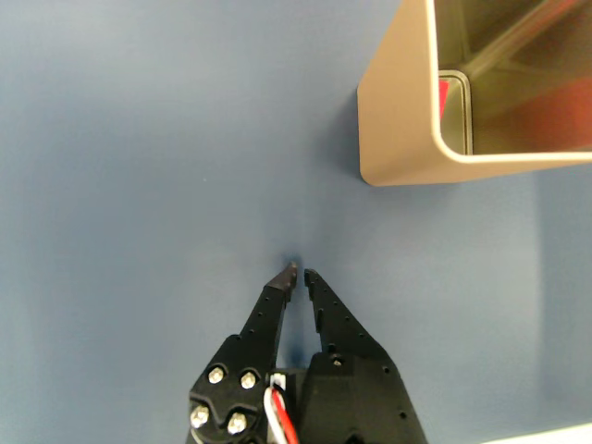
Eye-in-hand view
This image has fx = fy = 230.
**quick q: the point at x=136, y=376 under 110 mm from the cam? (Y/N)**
N.

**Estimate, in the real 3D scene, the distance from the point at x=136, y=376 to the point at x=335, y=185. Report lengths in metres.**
0.201 m.

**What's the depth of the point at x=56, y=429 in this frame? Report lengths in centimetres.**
16.8 cm.

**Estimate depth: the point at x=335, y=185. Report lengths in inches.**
6.4 in.

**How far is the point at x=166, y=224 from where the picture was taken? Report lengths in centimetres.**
16.5 cm.

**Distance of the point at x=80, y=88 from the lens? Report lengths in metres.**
0.166 m.

